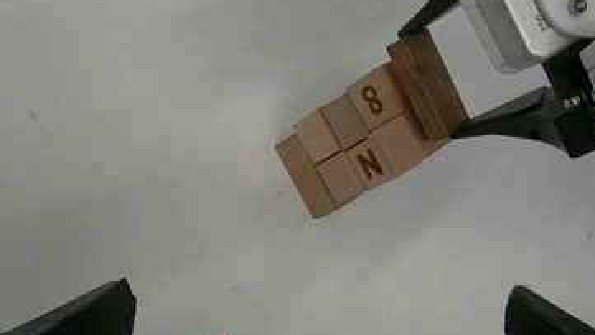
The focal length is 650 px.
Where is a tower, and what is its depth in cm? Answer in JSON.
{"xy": [368, 136], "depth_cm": 40.0}
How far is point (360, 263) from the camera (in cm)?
47.9
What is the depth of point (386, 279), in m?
0.491
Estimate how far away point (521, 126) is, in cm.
32.5
